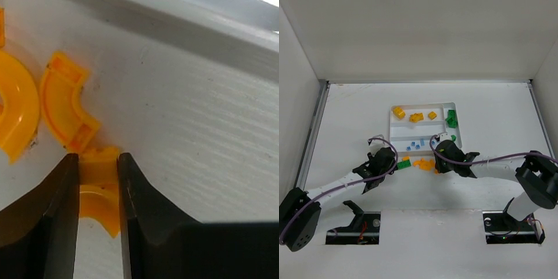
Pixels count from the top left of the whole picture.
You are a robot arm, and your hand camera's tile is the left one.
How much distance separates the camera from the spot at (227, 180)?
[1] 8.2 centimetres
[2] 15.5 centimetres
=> [2] 15.5 centimetres
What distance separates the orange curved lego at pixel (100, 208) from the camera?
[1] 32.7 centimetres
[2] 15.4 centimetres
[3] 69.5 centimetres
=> [2] 15.4 centimetres
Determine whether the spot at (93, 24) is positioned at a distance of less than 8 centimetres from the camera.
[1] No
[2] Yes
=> [1] No
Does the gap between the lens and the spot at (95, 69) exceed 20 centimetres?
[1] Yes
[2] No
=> [2] No
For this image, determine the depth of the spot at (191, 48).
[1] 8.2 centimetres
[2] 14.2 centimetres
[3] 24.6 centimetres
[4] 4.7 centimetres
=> [2] 14.2 centimetres
